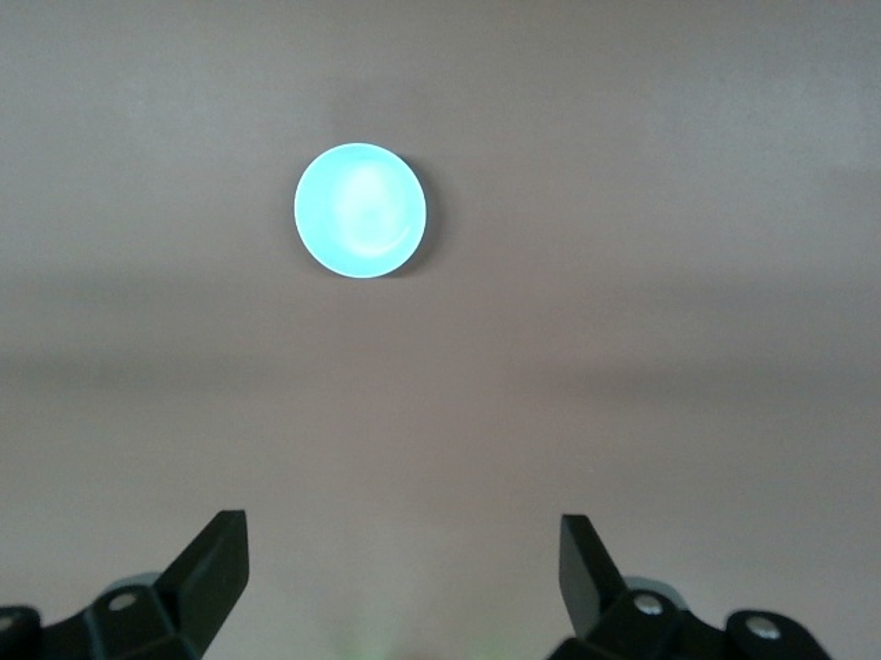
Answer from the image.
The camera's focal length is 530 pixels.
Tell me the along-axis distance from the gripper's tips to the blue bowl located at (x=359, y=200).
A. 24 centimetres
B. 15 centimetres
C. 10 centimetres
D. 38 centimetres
D
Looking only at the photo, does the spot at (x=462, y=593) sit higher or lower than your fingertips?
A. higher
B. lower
B
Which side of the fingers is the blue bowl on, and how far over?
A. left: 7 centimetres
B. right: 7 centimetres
A
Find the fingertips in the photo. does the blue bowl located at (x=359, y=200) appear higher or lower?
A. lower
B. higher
B
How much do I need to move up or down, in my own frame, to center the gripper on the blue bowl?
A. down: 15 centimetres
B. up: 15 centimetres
B
